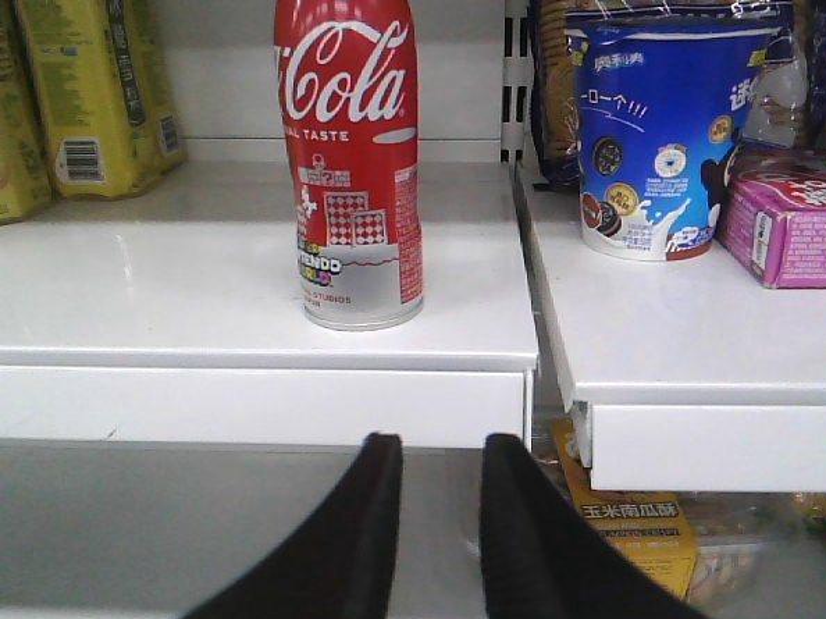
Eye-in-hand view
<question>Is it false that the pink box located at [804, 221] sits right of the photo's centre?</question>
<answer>no</answer>
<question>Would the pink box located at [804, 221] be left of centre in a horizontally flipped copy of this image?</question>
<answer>yes</answer>
